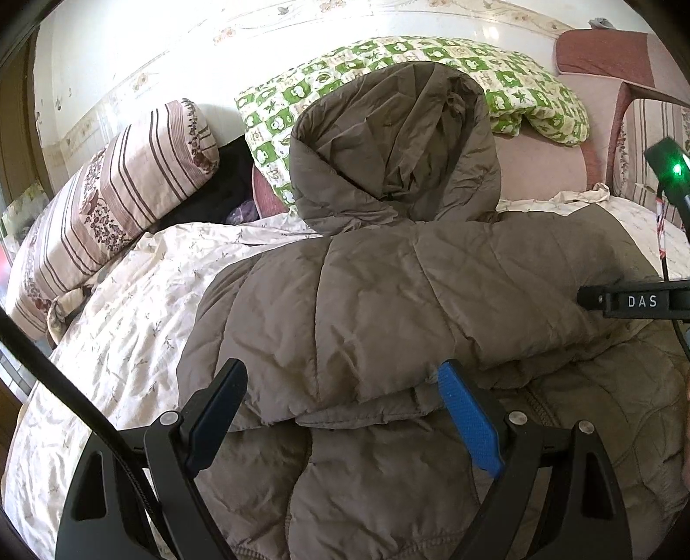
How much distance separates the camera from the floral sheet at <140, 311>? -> 32.8 cm
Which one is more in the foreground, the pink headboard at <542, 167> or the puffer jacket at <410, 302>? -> the puffer jacket
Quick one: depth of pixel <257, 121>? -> 37.0 cm
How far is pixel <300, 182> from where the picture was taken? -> 29.5 cm
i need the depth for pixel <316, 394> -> 12.7 cm
